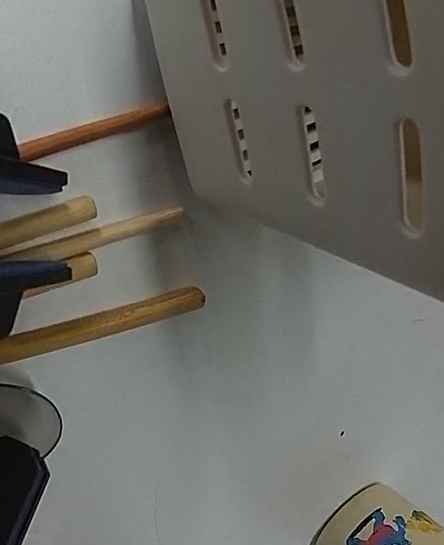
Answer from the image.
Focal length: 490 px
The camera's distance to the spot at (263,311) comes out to 8 inches.
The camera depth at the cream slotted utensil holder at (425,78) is 3 inches.
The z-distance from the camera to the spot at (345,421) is 11 inches.
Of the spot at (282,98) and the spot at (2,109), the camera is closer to the spot at (282,98).
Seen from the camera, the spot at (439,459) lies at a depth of 16 inches.
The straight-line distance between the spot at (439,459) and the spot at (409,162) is 17 inches.
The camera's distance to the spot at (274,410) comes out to 9 inches.
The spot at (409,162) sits 3 inches from the camera.
